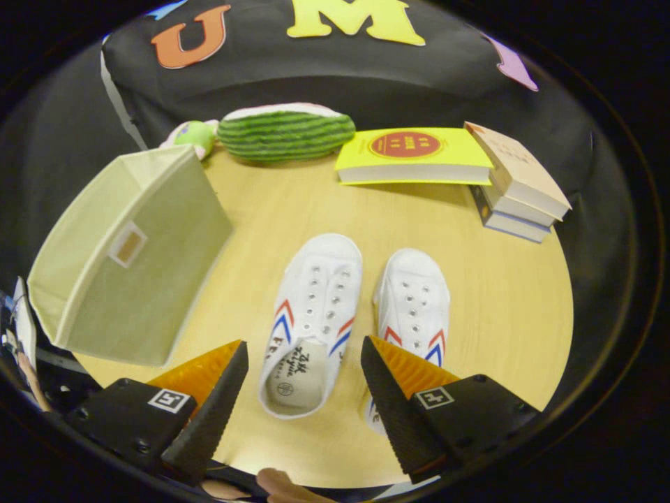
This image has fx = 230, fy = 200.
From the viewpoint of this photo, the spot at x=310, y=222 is 342 mm away.
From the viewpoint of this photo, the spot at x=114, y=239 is 125 mm away.
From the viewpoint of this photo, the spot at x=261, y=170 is 428 mm away.
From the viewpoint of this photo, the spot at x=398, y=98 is 444 mm away.
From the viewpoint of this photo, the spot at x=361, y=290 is 275 mm away.
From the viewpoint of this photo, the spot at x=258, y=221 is 338 mm away.
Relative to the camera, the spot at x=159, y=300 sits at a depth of 192 mm.
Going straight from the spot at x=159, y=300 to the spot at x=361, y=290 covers 246 mm.
